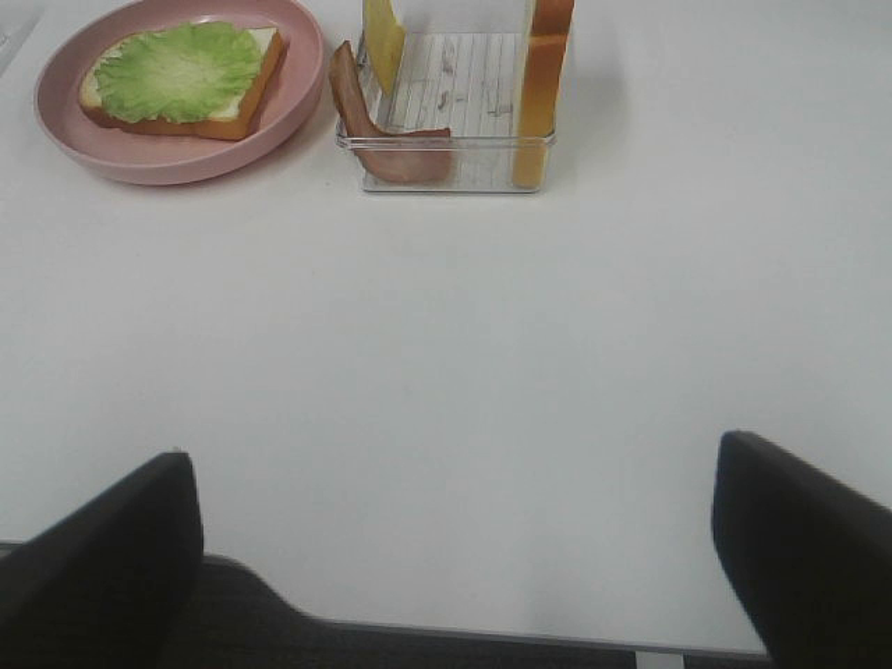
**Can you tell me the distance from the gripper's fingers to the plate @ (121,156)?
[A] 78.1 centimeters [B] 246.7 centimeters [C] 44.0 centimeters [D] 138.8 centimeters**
C

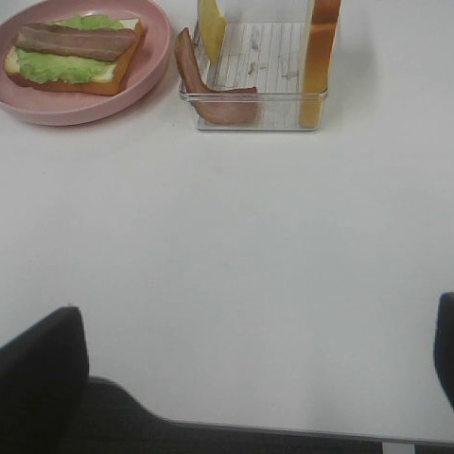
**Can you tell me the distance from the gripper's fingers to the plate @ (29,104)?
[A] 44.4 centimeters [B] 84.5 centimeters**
A

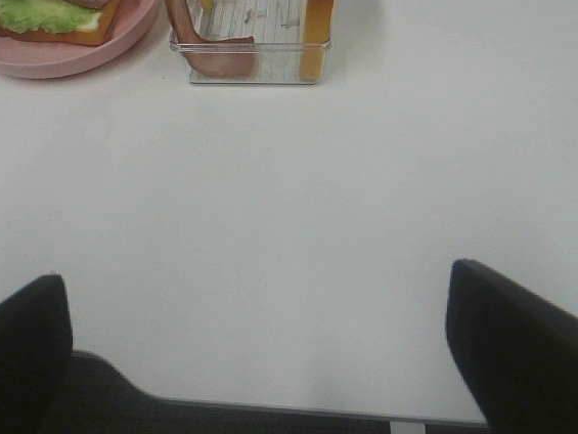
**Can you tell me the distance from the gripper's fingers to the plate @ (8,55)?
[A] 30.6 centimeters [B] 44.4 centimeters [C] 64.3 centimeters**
B

